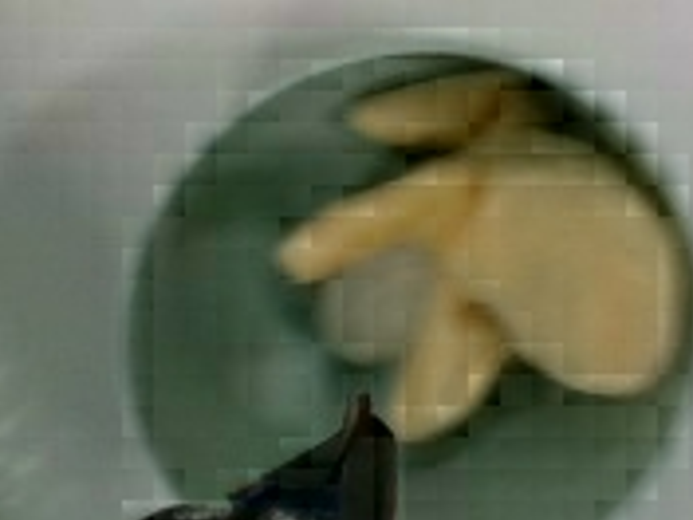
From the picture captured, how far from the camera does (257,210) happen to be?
13.53 inches

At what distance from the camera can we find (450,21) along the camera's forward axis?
0.348 meters

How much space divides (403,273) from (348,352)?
0.093 ft

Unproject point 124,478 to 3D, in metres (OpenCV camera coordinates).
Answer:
(-0.063, 0.062, 0.355)

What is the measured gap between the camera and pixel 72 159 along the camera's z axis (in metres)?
0.365

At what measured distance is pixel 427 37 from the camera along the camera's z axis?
1.146 feet

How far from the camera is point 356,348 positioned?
0.336 metres

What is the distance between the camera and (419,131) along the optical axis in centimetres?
33.0

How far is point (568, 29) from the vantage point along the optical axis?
343 mm

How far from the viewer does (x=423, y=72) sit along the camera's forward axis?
1.080 feet

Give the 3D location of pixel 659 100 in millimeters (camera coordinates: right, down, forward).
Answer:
(88, -45, 337)

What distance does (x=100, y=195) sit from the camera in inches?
14.27

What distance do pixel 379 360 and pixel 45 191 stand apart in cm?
11.3

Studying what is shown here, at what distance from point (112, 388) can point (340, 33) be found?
0.122m

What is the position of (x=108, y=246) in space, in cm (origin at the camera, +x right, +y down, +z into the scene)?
(-6.9, -0.4, 36.1)
